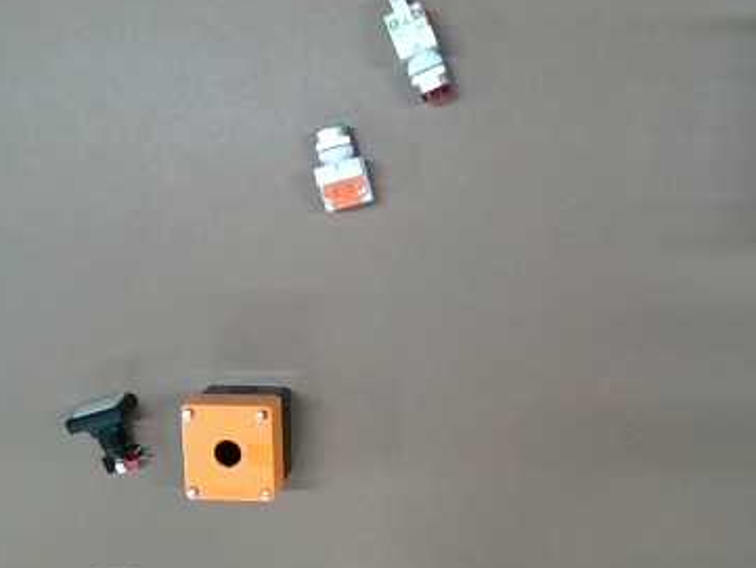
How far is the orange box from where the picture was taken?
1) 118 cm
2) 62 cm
2
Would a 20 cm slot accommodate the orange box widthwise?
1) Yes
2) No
1
